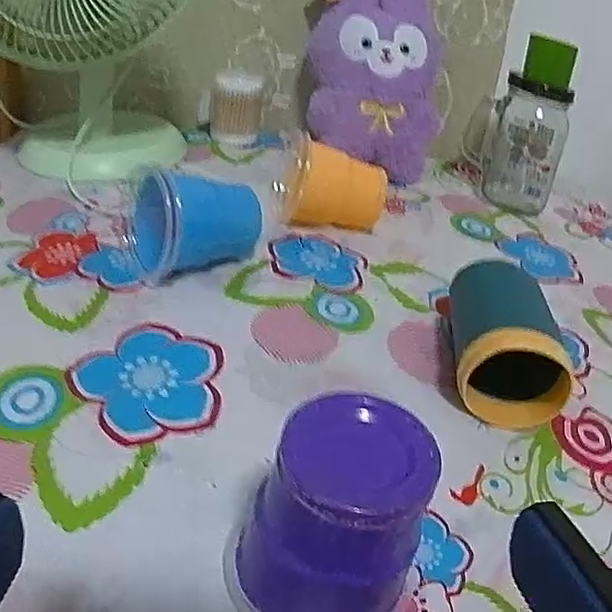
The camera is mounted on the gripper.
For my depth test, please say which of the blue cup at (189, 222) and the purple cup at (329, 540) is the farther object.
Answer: the blue cup
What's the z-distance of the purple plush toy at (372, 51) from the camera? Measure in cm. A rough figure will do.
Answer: 54cm
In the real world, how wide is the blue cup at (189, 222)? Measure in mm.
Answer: 64mm
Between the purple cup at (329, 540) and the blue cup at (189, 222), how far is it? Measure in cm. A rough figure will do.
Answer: 24cm
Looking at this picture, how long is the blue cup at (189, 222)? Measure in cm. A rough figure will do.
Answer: 9cm
